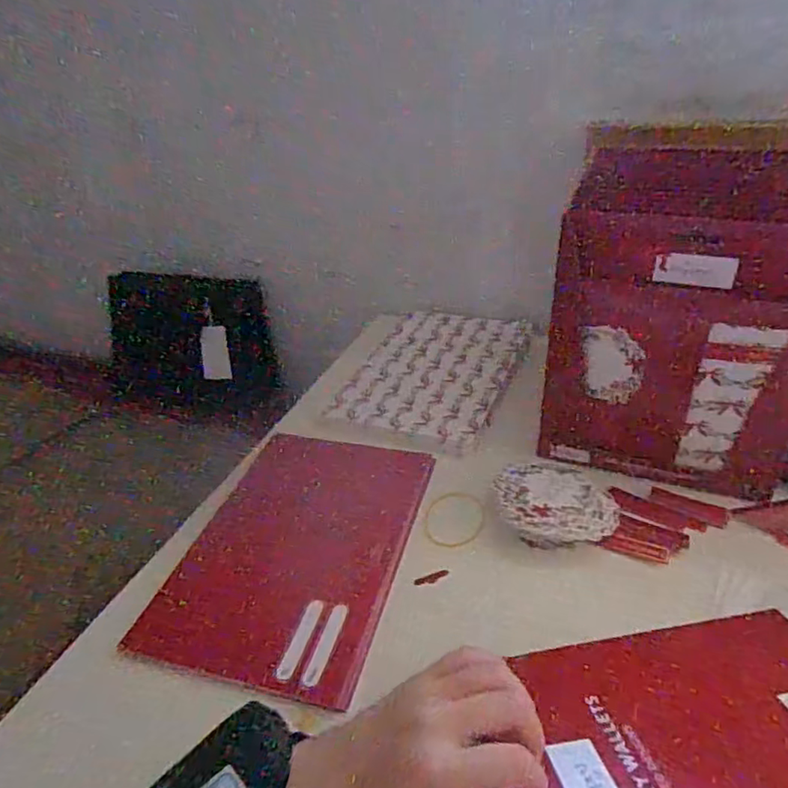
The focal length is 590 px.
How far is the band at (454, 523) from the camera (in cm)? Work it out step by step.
Endpoints: (422, 519), (485, 519)
Physical size ~ 5.5 cm
Size in the image = 485 - 422 = 63 px
Depth = focal length * physical size / size in the image = 590 * 5.5 / 63 = 51.5 cm
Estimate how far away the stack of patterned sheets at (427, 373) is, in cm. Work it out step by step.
Endpoints: (322, 415), (532, 326)
Physical size ~ 27.2 cm
Size in the image = sqrt((532 - 322)**2 + (415 - 326)**2) = 228 px
Depth = focal length * physical size / size in the image = 590 * 27.2 / 228 = 70.4 cm
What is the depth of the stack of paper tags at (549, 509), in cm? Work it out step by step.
Endpoints: (496, 504), (618, 504)
Physical size ~ 10.2 cm
Size in the image = 618 - 496 = 122 px
Depth = focal length * physical size / size in the image = 590 * 10.2 / 122 = 49.3 cm
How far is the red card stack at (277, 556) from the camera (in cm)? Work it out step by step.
Endpoints: (319, 439), (232, 681)
Physical size ~ 21.5 cm
Size in the image = sqrt((319 - 232)**2 + (681 - 439)**2) = 257 px
Depth = focal length * physical size / size in the image = 590 * 21.5 / 257 = 49.4 cm
